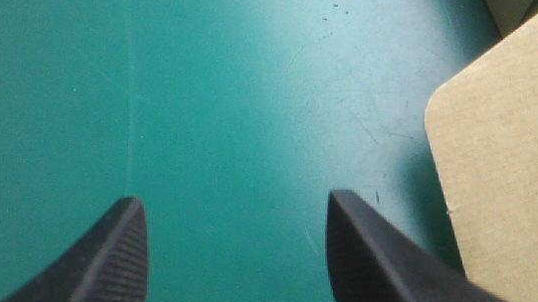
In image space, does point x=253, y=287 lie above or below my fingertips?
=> below
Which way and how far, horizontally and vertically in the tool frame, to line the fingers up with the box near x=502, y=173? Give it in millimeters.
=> right by 131 millimeters and down by 46 millimeters
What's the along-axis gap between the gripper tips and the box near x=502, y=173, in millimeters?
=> 109 millimeters
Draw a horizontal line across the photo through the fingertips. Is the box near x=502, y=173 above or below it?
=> above
